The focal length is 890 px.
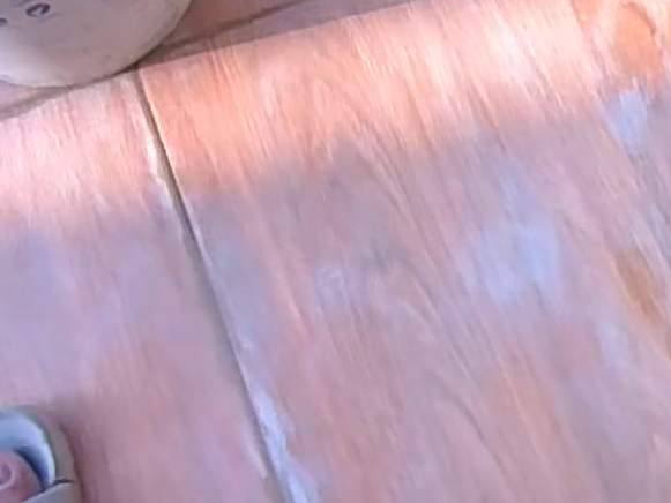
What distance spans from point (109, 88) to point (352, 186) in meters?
0.156

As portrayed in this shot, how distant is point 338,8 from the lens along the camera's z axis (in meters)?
0.520

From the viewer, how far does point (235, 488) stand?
0.494m

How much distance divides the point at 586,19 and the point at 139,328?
31.2 cm

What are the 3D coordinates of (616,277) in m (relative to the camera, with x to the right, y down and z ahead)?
(0.155, 0.013, 0.492)

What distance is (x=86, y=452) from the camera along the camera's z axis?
49.6 cm

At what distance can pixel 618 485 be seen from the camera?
48.5 cm

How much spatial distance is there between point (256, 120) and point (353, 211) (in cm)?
7.8

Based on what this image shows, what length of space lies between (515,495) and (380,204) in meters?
0.167

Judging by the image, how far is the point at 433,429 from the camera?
19.38 inches

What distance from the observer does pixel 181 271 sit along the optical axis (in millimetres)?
510

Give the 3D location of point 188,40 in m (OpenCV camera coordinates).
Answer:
(-0.088, -0.127, 0.527)

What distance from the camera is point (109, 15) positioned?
1.511 ft

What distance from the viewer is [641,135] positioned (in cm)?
49.9

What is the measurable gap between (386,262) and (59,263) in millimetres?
183

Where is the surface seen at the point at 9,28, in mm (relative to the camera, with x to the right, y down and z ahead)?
(-159, -110, 431)

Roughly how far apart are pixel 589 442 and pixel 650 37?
9.10 inches

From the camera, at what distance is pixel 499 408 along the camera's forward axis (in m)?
0.491
